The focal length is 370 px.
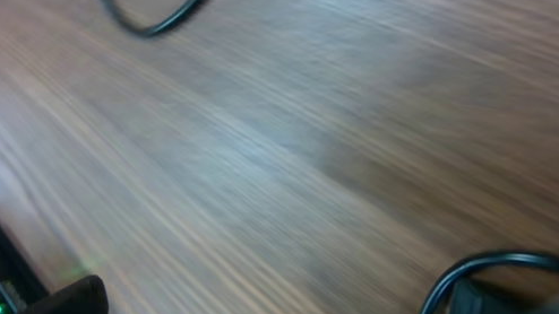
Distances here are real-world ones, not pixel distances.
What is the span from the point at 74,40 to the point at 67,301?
15.5cm

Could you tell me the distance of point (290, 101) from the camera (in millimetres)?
115

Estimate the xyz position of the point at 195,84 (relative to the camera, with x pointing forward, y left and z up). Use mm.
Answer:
(140, 32, 28)

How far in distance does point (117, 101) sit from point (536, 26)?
6.55 inches

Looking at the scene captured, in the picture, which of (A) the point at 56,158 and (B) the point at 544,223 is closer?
(B) the point at 544,223

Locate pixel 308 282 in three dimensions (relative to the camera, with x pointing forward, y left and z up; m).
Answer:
(0.130, -0.010, -0.045)

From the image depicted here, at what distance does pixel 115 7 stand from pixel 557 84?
16.1 cm

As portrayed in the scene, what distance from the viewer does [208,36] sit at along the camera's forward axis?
0.130 metres

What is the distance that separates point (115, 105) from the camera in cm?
17.9

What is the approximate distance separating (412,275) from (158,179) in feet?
0.387

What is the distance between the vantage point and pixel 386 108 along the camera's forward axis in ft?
0.318

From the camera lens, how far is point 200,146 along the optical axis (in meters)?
0.147

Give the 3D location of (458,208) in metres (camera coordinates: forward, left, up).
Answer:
(0.092, -0.045, -0.013)

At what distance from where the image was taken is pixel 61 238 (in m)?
0.273

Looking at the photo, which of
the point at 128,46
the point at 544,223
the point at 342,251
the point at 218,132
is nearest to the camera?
the point at 544,223

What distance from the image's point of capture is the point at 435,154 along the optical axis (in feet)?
0.302

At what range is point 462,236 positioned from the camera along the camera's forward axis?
9.3 cm

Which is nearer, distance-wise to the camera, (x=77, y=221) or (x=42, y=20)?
(x=42, y=20)

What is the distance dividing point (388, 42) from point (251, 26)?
4.6 cm

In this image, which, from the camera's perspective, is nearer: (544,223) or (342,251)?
(544,223)

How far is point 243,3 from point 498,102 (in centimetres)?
7.9

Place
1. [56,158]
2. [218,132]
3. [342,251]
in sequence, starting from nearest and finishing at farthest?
1. [342,251]
2. [218,132]
3. [56,158]

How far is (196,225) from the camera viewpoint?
0.162m
